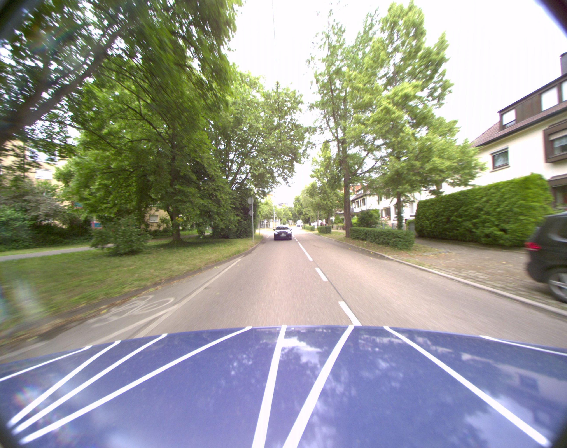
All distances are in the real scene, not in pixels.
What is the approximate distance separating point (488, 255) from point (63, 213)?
97.8ft

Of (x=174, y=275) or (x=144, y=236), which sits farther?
(x=144, y=236)

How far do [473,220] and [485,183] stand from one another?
24.6 feet

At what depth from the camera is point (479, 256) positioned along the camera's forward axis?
8100 millimetres

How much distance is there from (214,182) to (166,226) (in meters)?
30.1

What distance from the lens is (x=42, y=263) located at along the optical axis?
8538 millimetres

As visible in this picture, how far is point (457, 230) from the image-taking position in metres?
10.8

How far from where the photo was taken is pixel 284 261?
8.92 metres

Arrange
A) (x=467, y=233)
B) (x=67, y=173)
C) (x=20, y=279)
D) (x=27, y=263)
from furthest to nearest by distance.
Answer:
(x=67, y=173) → (x=467, y=233) → (x=27, y=263) → (x=20, y=279)

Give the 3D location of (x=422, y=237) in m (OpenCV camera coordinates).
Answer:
(9.96, 0.78, 14.39)

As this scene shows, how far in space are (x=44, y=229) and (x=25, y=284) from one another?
1744cm

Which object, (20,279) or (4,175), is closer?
(20,279)

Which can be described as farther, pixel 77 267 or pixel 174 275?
pixel 77 267

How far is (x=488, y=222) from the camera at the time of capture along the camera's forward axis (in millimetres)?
9096

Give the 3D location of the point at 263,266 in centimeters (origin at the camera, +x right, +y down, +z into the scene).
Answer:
(-86, 163, 810)

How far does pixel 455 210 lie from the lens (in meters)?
11.0

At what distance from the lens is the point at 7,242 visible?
1420 cm

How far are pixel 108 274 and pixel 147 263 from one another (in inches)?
69.5

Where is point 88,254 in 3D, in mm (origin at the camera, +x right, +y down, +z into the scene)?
(-10551, 1549, 10710)

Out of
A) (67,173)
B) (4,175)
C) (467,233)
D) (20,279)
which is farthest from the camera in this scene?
(67,173)

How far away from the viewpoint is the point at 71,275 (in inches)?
243

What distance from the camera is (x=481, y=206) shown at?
31.5 ft

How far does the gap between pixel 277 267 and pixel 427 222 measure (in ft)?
37.6
